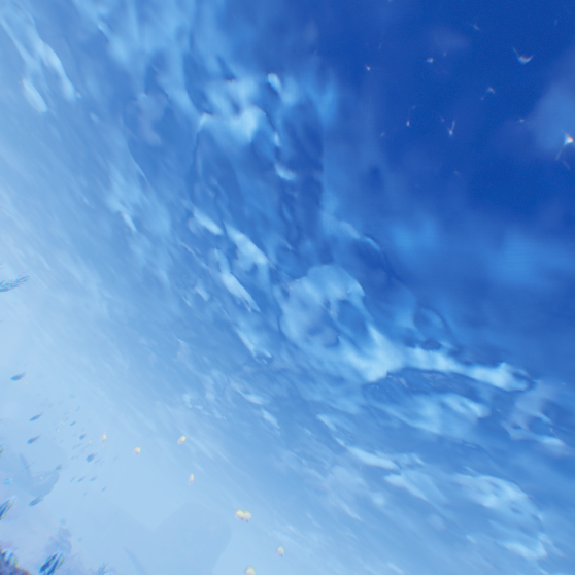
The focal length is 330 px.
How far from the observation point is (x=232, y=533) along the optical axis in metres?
50.9

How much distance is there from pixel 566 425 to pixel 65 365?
5552cm

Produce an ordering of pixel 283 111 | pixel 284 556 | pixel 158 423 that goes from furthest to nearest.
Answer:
pixel 284 556 > pixel 158 423 > pixel 283 111

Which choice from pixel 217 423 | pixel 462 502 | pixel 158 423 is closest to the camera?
pixel 462 502

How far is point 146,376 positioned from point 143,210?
18959mm

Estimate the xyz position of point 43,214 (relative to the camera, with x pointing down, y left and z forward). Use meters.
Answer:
(-4.66, 15.58, 21.48)

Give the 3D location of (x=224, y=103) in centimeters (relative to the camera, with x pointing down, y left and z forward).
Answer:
(-535, 183, 961)

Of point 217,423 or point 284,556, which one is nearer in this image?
point 217,423

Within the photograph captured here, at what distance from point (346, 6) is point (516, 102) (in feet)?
12.8

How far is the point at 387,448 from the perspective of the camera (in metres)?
14.9

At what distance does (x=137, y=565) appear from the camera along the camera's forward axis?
28684 millimetres

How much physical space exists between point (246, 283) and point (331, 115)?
7.55 metres

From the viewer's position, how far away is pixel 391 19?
6455 millimetres

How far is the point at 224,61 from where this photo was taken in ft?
29.2

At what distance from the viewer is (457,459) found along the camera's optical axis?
1272cm

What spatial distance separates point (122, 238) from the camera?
17.5m

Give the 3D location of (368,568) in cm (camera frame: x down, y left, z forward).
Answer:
(2187, -634, 2562)

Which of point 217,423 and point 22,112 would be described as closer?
point 22,112

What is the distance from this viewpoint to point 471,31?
5.92 m

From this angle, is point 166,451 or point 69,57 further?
point 166,451

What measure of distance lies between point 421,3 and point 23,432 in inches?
1858

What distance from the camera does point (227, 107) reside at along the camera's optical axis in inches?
379

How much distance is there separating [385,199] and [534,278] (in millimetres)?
3963
